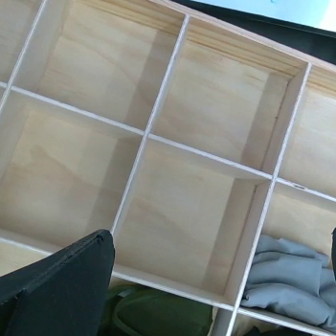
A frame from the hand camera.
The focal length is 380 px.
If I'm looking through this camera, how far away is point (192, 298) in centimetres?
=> 30.3 centimetres
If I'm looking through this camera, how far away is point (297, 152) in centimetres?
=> 34.9 centimetres
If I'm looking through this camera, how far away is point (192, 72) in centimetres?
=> 35.7 centimetres
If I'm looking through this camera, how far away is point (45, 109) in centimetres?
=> 33.3 centimetres
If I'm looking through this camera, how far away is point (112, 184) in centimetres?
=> 34.1 centimetres
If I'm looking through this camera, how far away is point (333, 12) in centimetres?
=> 31.1 centimetres
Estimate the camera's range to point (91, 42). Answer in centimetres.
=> 36.0 centimetres
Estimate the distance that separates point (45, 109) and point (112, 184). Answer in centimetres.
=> 8.3 centimetres
